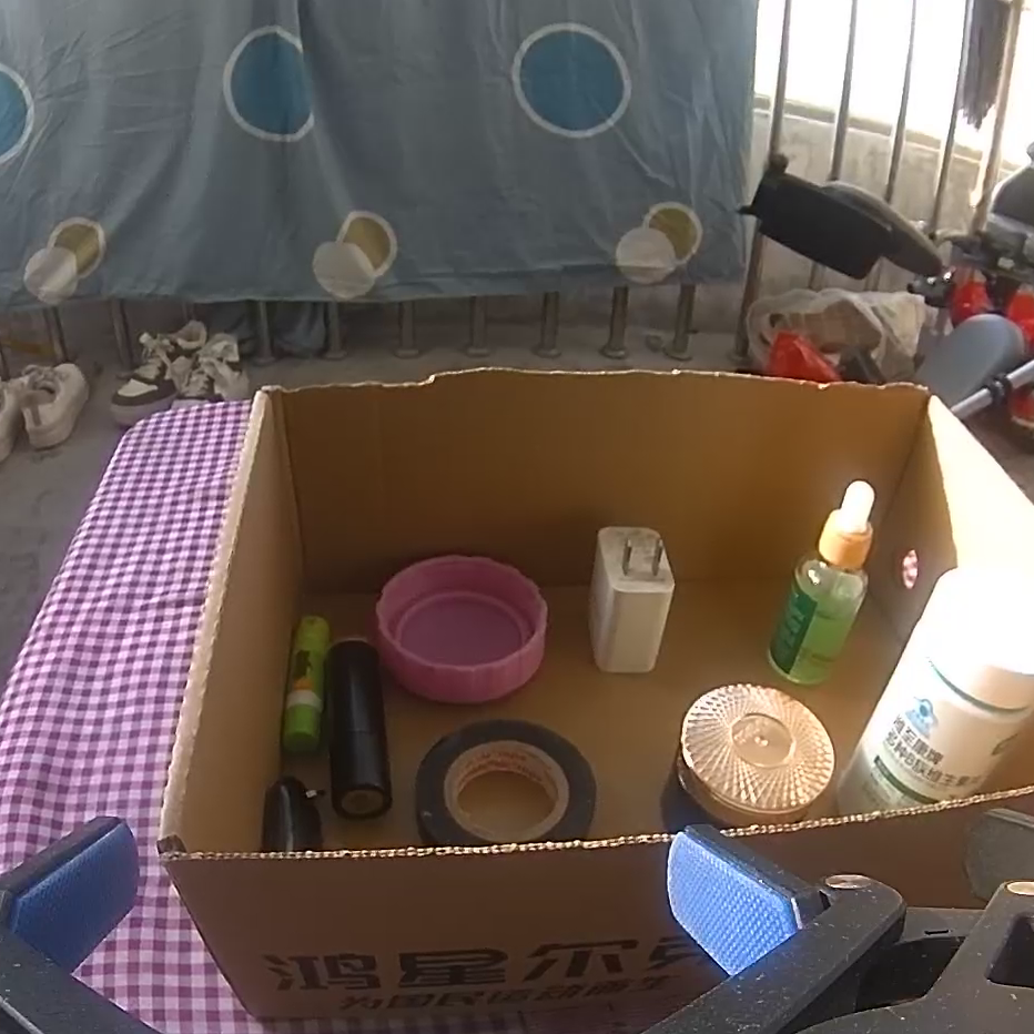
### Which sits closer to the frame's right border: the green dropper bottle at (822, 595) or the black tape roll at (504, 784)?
the green dropper bottle

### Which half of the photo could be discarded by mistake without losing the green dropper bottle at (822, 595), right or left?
left

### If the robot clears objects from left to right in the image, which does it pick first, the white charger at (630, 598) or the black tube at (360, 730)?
the black tube

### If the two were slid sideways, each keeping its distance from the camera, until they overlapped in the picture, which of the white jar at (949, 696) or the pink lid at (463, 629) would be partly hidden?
the pink lid

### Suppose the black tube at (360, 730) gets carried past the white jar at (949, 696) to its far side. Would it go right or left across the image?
right

